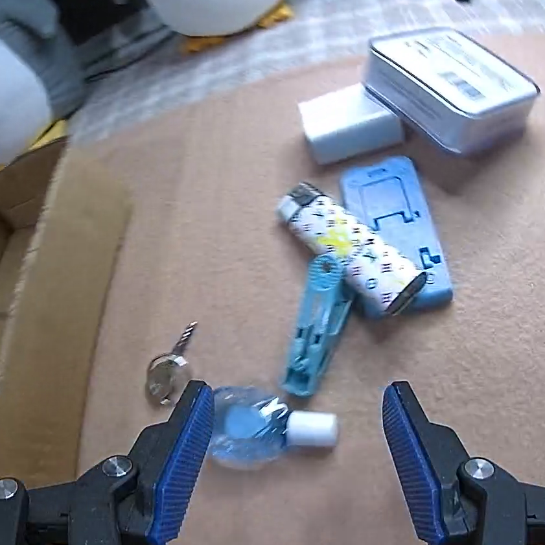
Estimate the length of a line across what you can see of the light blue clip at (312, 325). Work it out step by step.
Physical span ≈ 1.8 cm
Opposite edges: (296, 321), (340, 332)
Span in the image = √((340 - 296)² + (332 - 321)²) = 45 px
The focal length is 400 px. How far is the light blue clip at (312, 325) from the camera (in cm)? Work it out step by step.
Depth = focal length · physical span / span in the image = 400 · 1.8 / 45 = 16.0 cm
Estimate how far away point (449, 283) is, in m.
0.152
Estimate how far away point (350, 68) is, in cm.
23.0
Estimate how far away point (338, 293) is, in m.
0.154
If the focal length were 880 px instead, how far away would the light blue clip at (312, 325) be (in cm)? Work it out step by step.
Depth = focal length · physical span / span in the image = 880 · 1.8 / 45 = 35.2 cm
